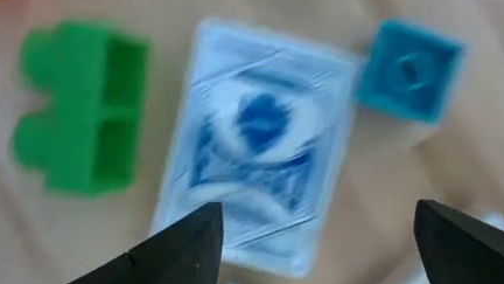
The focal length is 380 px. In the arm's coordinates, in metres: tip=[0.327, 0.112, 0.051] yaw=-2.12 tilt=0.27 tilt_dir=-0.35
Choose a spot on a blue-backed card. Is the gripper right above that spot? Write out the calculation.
Blue-backed card: pixel (253, 145)
Where the gripper would land: (325, 194)
Offset right in the picture ≈ -0.028 m
Offset up in the picture ≈ 0.019 m
Picture right, in the arm's axes = (cos(yaw), sin(yaw)) = (cos(-2.12), sin(-2.12)) = (-0.522, -0.853)
Picture up, in the arm's axes = (-sin(yaw), cos(yaw)) = (0.853, -0.522)
Move = offset right × picture right + offset up × picture up = -0.028 × (-0.522, -0.853) + 0.019 × (0.853, -0.522) = (0.031, 0.014) m
Target = tip + move = (0.327, 0.112) + (0.031, 0.014) = (0.358, 0.126) m
Distance to move = √(0.031² + 0.014²) = 0.034 m
Lined up (within 0.02 m)? 0.034 ≥ 0.02, so no
